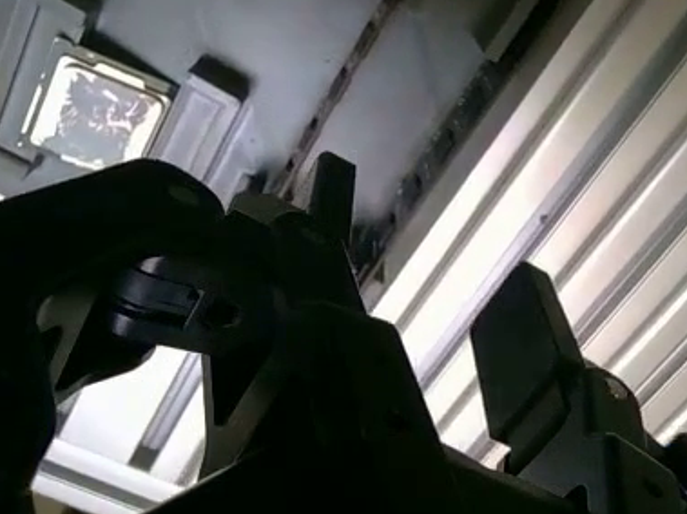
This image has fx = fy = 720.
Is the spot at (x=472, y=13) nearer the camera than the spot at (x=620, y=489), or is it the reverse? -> spot at (x=620, y=489)
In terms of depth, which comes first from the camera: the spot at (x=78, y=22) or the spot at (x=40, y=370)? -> spot at (x=40, y=370)
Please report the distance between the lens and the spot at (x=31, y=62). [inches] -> 8
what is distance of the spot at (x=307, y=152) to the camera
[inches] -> 9
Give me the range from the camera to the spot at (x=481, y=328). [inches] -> 6
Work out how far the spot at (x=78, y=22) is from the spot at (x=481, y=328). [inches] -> 6
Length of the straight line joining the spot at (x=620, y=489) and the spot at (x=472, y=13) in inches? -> 6
